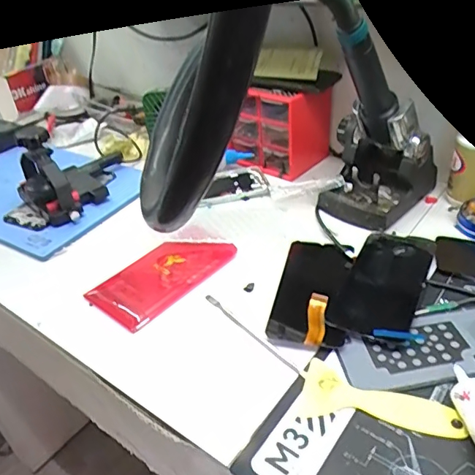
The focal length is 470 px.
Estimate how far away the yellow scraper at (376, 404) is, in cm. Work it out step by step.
Edge pixels: (298, 405), (465, 428)
Physical span ~ 13.2 cm
Span in the image = sqrt((465 - 298)**2 + (428 - 405)**2) = 169 px
Distance from the camera = focal length * physical span / span in the image = 470 * 13.2 / 169 = 36.7 cm
